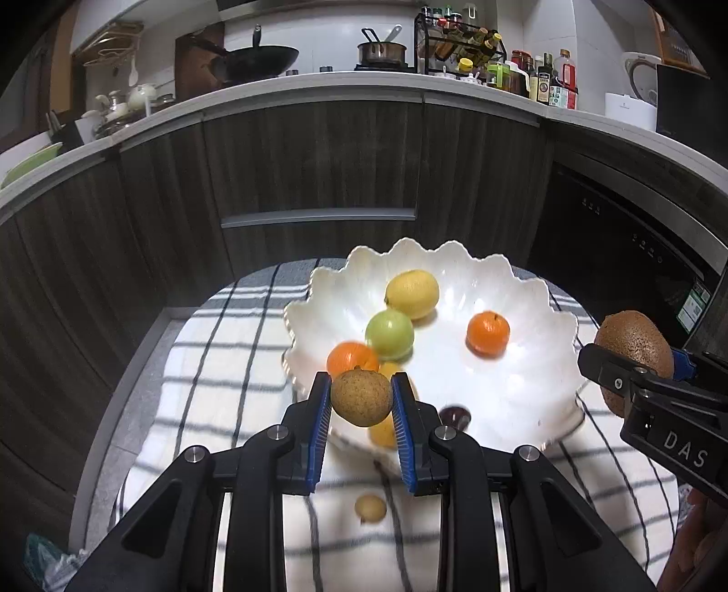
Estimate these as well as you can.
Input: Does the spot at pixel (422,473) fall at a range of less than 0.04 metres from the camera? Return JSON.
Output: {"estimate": false}
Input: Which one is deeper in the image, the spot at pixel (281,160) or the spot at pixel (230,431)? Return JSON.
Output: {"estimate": "spot at pixel (281,160)"}
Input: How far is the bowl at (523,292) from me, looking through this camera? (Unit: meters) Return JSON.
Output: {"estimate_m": 0.287}
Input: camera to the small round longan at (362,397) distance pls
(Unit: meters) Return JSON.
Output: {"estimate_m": 0.106}
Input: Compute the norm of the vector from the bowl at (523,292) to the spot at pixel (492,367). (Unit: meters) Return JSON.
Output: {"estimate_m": 0.100}
